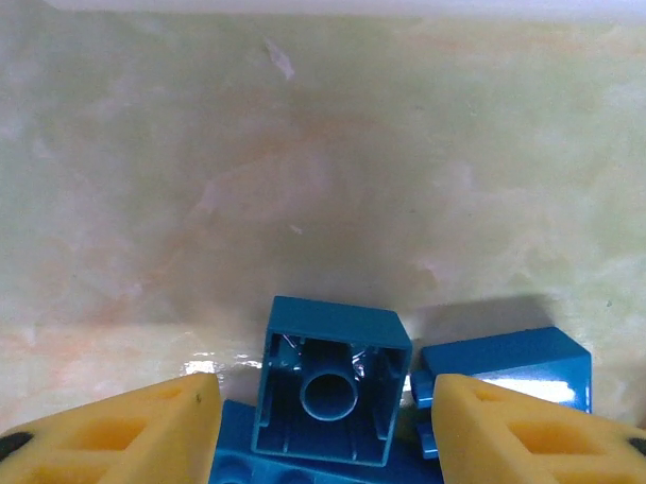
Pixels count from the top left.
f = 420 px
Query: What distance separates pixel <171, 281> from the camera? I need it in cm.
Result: Roughly 10.9 cm
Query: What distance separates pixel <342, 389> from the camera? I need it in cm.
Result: Roughly 9.9 cm
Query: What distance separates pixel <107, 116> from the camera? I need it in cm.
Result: Roughly 9.9 cm
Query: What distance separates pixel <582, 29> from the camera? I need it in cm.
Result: Roughly 9.8 cm
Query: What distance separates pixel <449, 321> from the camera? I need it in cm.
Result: Roughly 11.4 cm
